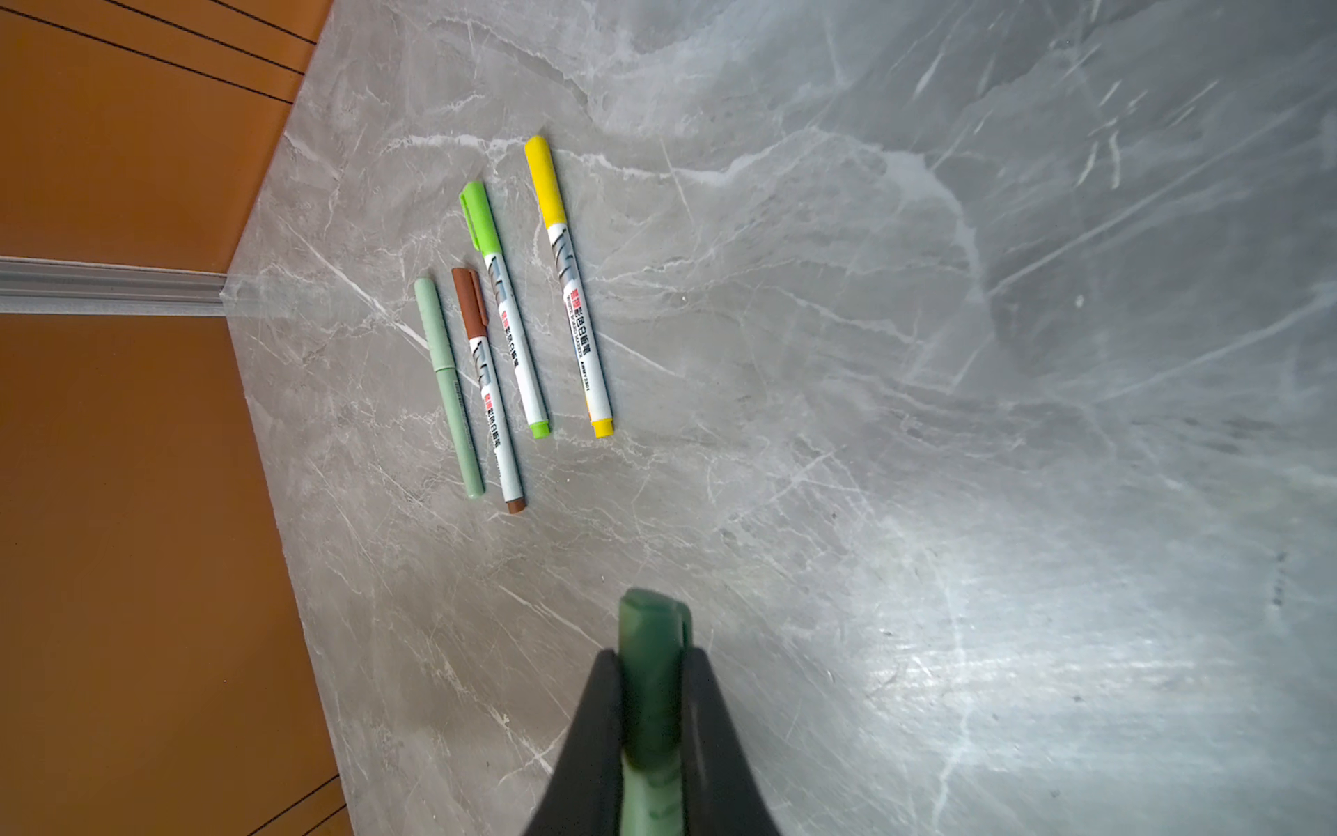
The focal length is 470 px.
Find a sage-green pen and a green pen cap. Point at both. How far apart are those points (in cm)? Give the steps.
Sage-green pen: at (425, 288), depth ~ 30.7 cm
Green pen cap: at (475, 204), depth ~ 26.7 cm
Offset in the image plane ~ 6.0 cm
Depth offset = 30.7 - 26.7 = 4.0 cm
Total distance = sqrt(offset in the image plane**2 + depth offset**2) = sqrt(6.0**2 + 4.0**2) = 7.2 cm
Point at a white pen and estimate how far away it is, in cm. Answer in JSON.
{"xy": [466, 280], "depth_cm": 28.3}
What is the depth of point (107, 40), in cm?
36.6
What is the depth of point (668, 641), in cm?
9.0
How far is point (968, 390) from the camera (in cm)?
14.6
